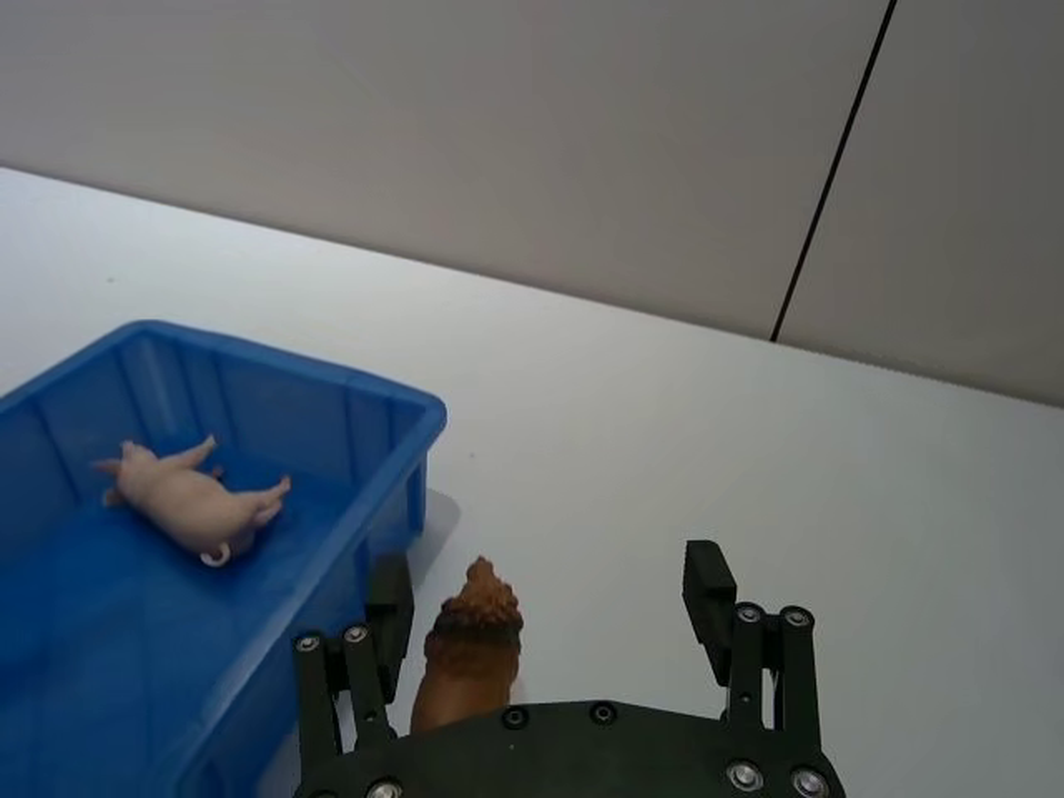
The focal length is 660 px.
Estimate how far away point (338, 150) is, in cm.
54.5
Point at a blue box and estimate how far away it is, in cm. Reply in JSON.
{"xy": [150, 682], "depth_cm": 25.8}
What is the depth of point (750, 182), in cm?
46.5
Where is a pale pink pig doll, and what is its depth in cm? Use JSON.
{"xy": [211, 522], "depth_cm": 29.2}
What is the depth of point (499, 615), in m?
0.227
